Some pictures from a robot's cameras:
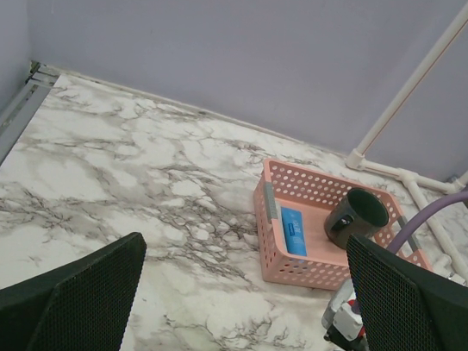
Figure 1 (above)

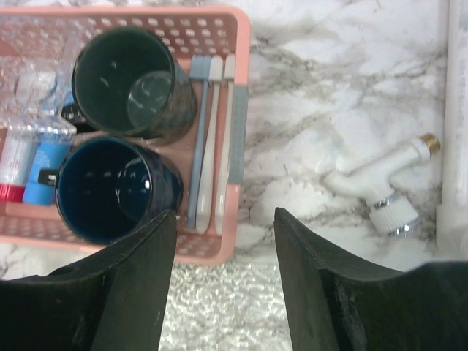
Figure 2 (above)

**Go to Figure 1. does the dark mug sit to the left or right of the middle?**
right

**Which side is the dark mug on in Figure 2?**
left

